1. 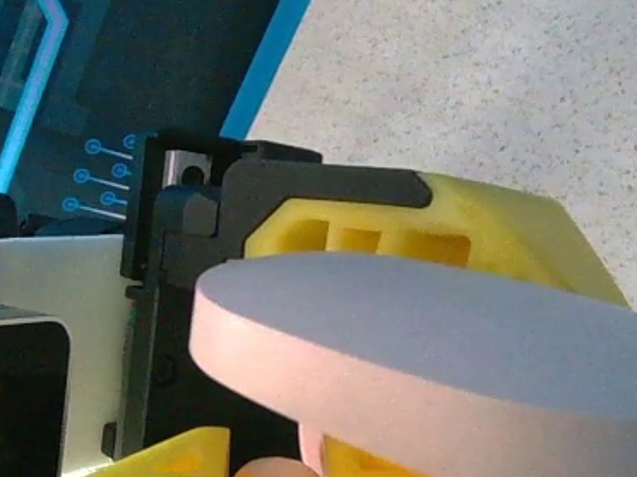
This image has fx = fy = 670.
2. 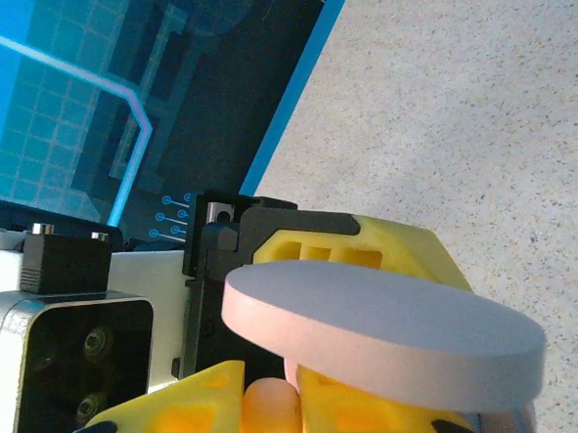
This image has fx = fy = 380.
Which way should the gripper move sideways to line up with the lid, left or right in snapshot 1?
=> Right.
